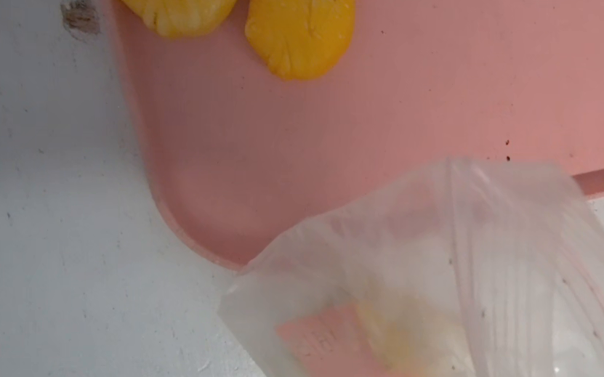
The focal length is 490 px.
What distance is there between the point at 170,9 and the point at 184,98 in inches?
1.13

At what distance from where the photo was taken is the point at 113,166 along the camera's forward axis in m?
0.199

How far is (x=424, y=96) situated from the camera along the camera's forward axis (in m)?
0.203

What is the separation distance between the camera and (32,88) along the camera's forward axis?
0.195 m

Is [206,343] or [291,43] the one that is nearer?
[291,43]

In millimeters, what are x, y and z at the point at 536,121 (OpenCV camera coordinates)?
(106, -30, 208)

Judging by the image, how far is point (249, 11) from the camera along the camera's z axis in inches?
7.30

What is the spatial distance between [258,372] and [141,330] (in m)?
0.043

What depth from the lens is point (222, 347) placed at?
20.8cm

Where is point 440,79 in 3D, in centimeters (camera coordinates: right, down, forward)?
(5.8, -4.3, 20.2)

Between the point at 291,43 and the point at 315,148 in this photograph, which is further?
the point at 315,148

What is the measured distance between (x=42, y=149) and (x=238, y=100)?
0.196 ft

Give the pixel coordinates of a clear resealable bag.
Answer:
[462,327]

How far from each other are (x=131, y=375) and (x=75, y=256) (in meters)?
0.044

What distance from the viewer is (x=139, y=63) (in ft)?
0.634

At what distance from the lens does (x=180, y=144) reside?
198 mm

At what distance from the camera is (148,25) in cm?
19.0
